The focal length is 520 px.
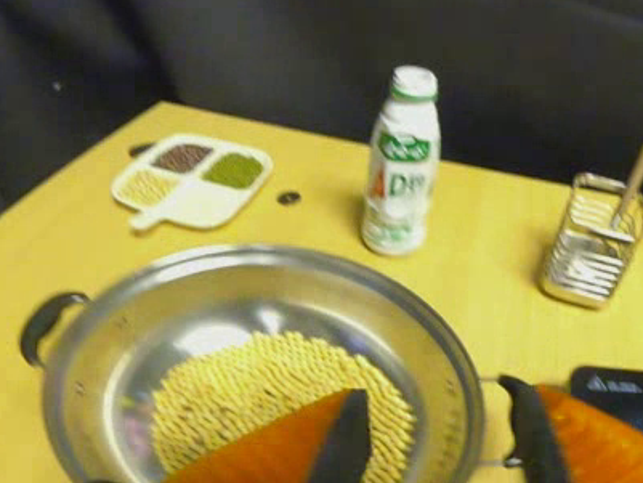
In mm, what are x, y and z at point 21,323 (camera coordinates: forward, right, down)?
(415, -283, 97)

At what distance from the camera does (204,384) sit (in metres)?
0.380

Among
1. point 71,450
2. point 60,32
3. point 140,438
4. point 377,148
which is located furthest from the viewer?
point 60,32

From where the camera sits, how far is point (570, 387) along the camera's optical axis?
0.322 m

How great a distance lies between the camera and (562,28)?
0.569 meters

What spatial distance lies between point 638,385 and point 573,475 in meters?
0.286

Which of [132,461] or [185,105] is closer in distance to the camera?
[132,461]

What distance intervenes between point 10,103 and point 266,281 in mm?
738

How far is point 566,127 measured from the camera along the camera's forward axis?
658mm

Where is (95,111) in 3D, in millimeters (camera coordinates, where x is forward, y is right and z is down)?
(801, -401, -229)

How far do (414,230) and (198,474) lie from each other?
0.428 meters

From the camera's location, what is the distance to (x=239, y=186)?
1.922 feet

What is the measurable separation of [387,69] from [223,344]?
48.5cm

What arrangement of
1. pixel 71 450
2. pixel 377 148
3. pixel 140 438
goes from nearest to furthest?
pixel 71 450, pixel 140 438, pixel 377 148

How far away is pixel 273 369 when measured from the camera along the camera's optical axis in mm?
399

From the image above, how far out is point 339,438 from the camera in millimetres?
120

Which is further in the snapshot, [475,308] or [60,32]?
[60,32]

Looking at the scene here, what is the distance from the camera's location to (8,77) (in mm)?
774

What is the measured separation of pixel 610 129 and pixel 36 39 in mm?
955

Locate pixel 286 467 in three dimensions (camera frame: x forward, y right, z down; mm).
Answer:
(105, -11, 57)

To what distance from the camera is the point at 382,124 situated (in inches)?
17.47

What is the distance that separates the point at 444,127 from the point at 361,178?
17.8cm

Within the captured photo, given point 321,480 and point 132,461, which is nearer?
point 321,480
